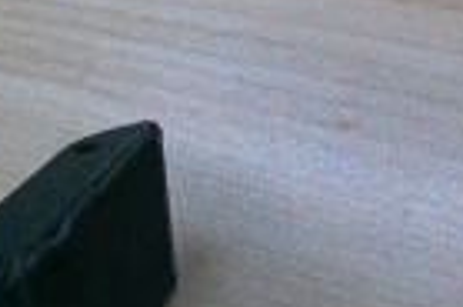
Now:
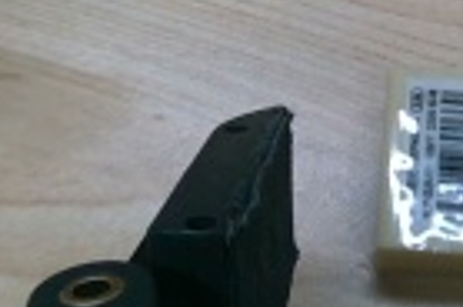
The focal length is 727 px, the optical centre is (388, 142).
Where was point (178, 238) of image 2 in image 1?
on the gripper
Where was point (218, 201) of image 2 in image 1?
on the gripper
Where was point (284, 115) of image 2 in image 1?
on the gripper
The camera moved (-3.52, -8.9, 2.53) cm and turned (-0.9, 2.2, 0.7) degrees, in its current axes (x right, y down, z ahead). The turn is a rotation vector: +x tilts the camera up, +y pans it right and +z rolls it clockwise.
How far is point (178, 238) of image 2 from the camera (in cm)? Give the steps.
In image 1: it moves with the camera, so can't triangulate
Depth ≈ 6.9 cm
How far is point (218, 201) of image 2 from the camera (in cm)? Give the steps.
In image 1: it moves with the camera, so can't triangulate
Depth ≈ 7.4 cm
